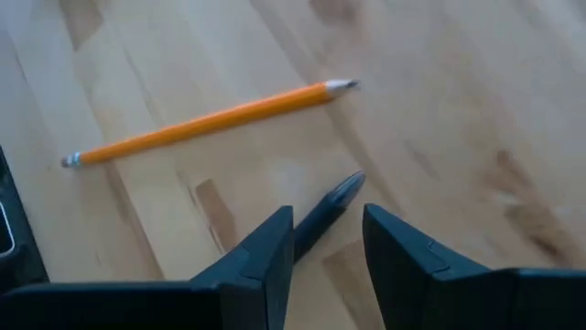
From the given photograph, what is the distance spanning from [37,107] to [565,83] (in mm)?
309

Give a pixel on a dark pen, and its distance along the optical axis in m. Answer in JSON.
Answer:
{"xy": [331, 205], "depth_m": 0.125}

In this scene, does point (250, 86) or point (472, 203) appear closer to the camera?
point (472, 203)

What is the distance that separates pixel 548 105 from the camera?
106 millimetres

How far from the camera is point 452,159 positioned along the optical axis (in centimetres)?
11.6

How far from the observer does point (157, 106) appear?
17.3cm

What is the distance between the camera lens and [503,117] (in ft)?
0.363

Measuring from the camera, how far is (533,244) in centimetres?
10.5

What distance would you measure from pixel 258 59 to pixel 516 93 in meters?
0.112

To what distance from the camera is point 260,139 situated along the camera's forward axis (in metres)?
0.147

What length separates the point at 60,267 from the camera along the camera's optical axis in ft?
0.651

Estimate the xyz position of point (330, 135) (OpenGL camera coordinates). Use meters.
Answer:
(0.015, 0.014, -0.134)

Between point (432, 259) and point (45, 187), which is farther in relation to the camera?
point (45, 187)

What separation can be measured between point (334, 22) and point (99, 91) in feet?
0.519

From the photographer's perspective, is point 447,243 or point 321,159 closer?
point 447,243

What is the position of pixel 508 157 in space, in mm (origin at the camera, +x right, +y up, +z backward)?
(78, 3, -109)

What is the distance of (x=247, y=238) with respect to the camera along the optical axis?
7.8 centimetres

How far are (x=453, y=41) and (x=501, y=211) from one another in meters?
0.068
